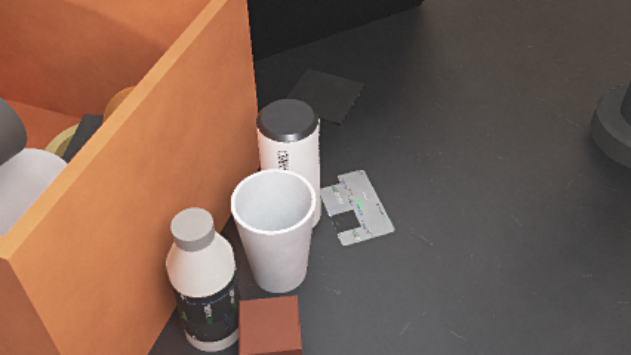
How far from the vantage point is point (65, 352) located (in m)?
0.461

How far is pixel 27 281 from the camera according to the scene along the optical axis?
1.315ft

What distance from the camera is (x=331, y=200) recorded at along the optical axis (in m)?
0.689

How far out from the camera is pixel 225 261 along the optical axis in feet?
1.703

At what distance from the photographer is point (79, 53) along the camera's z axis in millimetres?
693

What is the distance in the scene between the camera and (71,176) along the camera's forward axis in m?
0.419
